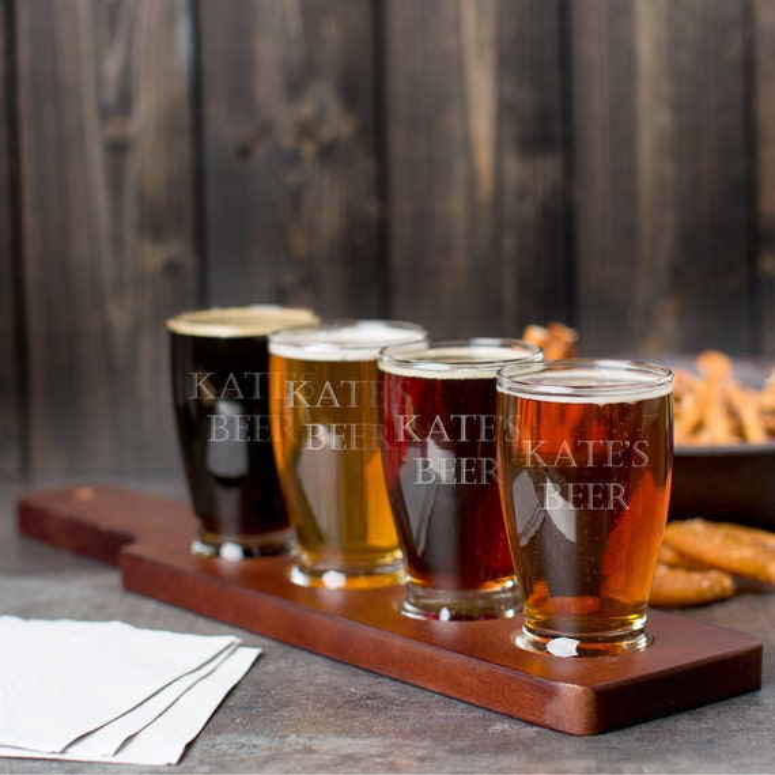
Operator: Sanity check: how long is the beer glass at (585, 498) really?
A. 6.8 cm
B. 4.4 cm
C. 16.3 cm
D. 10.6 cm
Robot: D.
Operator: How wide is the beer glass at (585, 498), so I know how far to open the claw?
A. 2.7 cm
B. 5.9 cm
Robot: B.
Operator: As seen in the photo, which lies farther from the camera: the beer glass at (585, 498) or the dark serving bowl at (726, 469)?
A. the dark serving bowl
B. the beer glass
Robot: A.
